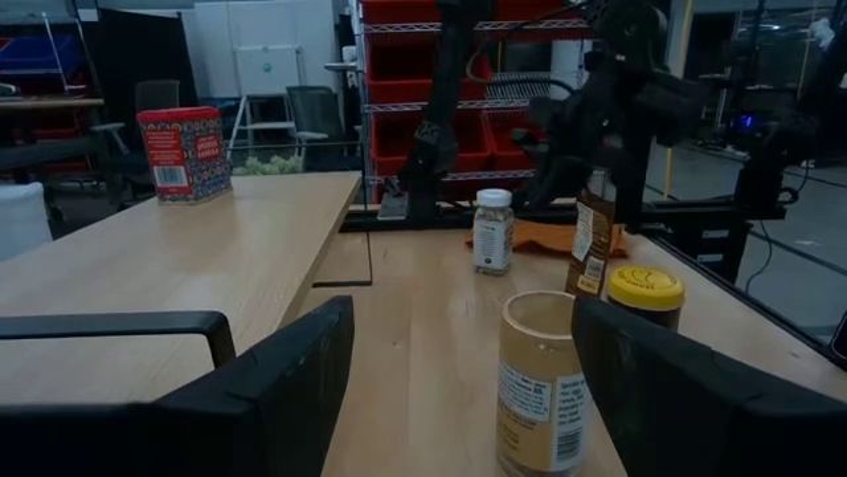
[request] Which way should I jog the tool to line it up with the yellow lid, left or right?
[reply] The answer is right.
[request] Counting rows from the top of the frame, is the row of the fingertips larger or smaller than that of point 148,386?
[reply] The row number is smaller for the fingertips.
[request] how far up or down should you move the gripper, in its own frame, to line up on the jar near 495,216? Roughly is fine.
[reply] You'd move 10 centimeters down.
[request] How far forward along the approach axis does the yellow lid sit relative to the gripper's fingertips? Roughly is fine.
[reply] That'd be 17 centimeters.
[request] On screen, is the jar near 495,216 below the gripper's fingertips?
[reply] No.
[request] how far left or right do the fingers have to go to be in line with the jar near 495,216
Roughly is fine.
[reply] Approximately 8 centimeters to the right.
